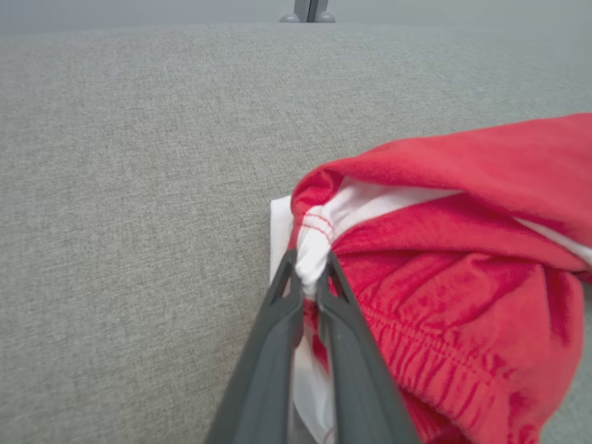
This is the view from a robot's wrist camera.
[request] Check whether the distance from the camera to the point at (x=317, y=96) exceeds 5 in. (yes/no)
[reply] Yes.
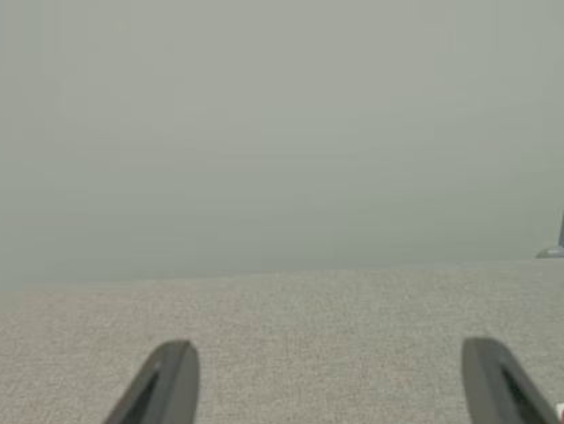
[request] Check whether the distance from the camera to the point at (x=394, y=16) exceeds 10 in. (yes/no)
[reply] Yes.
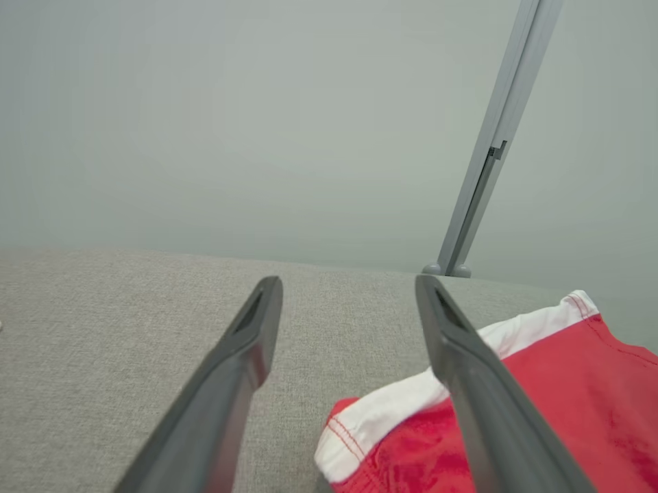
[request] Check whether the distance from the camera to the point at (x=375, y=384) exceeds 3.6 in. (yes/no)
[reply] Yes.
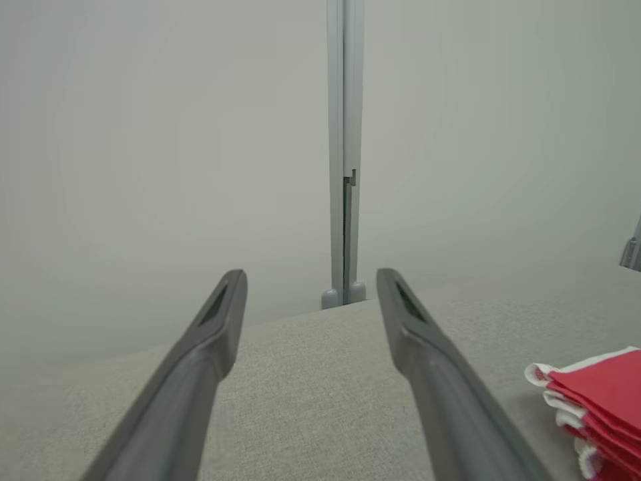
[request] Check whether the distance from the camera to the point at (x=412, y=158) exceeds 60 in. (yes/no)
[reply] No.
